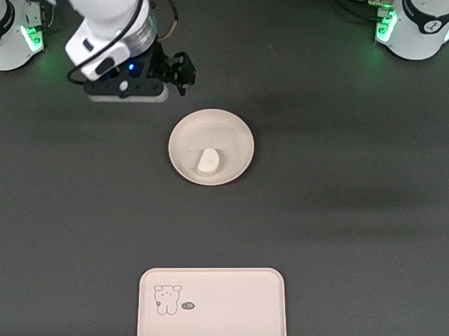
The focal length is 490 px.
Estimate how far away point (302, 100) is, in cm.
120.0
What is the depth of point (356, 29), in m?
1.265
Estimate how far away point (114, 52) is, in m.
0.665
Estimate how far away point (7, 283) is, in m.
1.072
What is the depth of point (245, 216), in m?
1.106
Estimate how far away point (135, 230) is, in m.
1.106
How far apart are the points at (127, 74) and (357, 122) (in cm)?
67.5
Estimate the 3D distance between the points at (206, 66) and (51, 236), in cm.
56.0
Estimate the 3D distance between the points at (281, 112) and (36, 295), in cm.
70.2
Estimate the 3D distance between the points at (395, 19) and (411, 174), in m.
0.374
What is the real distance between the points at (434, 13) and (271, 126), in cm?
42.8
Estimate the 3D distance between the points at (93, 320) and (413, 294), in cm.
66.8
